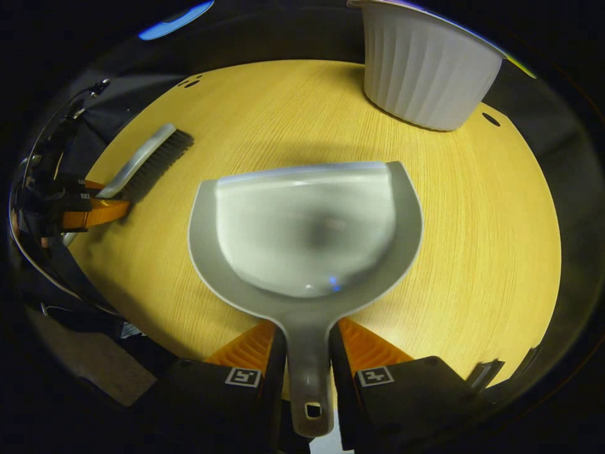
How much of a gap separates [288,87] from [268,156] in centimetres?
21.7

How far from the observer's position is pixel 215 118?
0.29 meters

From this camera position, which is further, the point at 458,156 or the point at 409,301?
the point at 458,156

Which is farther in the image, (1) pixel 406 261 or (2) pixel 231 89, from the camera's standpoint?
(2) pixel 231 89

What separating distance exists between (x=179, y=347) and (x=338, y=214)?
0.24m

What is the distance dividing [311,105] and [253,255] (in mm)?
276

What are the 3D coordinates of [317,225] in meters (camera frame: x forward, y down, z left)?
(0.176, -0.002, -0.014)

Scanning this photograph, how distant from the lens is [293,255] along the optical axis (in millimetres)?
172

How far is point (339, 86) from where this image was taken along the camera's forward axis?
0.29m

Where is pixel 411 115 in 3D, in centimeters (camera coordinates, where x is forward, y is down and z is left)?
(22.0, -18.6, -15.6)

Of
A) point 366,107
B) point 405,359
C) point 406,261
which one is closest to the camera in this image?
point 405,359

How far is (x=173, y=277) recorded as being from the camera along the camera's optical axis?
194 millimetres

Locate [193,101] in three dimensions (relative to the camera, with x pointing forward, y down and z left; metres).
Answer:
(0.338, -0.339, 0.261)

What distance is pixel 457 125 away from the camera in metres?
0.20

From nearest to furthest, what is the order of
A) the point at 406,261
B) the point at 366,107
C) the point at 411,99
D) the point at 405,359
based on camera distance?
the point at 405,359 < the point at 406,261 < the point at 411,99 < the point at 366,107

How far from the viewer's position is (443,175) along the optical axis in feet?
0.66

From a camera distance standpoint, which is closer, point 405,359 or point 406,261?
point 405,359

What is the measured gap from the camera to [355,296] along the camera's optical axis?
144 mm

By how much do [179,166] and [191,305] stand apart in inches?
8.76

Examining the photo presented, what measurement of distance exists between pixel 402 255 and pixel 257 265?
12.3 cm

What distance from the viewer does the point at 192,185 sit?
236 mm

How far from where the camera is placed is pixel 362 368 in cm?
7.3

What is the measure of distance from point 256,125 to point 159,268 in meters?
0.26
